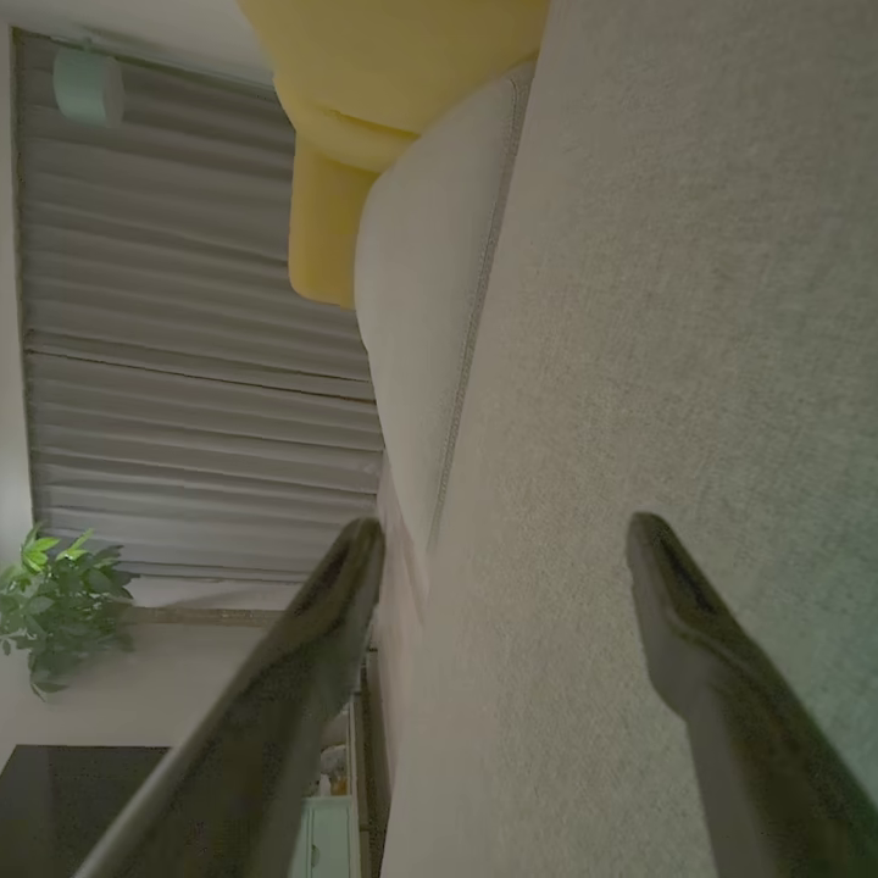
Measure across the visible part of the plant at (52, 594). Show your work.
Actual span ≈ 68.1 cm
Edge pixels: (23, 543), (88, 656)
Apparent span = √((88 − 23)² + (656 − 543)²) = 130 px
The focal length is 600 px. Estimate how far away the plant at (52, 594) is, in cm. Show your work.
Distance from the camera = focal length × actual span / apparent span = 600 × 68.1 / 130 = 314.3 cm
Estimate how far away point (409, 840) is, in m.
0.39
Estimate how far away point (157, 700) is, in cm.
306.3
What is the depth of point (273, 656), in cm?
7.5
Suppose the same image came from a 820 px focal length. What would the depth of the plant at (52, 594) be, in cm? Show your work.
Distance from the camera = focal length × actual span / apparent span = 820 × 68.1 / 130 = 429.6 cm
